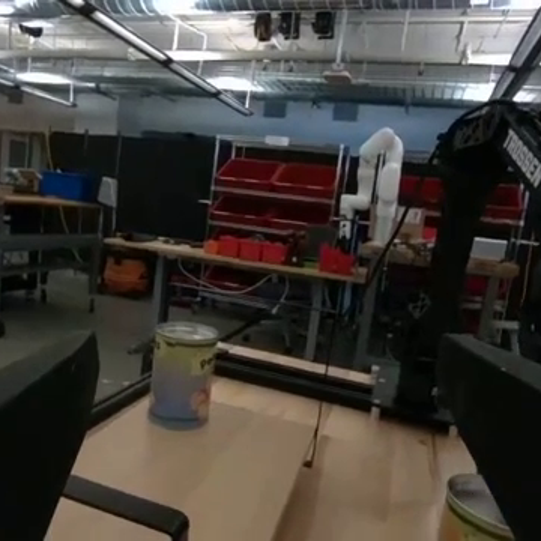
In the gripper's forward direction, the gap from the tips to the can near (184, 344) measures 34.2 cm.
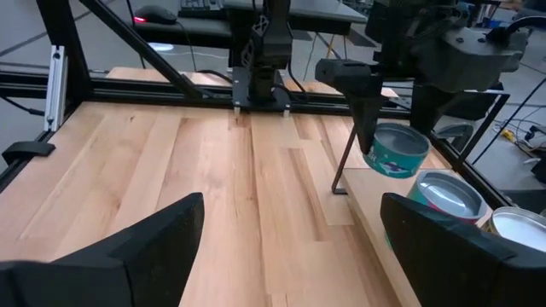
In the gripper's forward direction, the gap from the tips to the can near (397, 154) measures 17.3 cm.
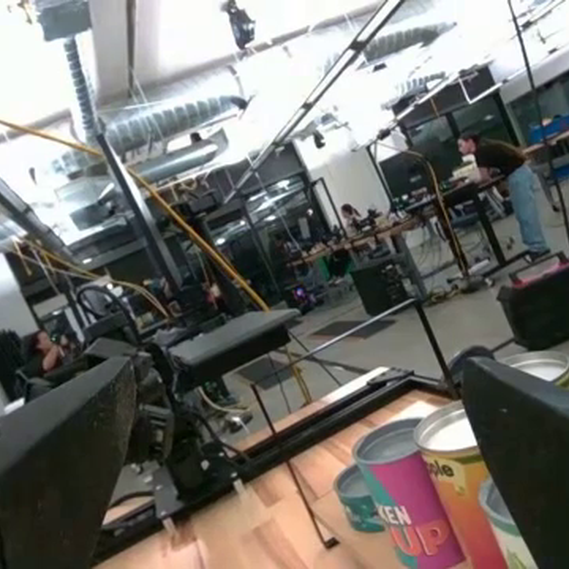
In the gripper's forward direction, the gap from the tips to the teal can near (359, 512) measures 24.8 cm.
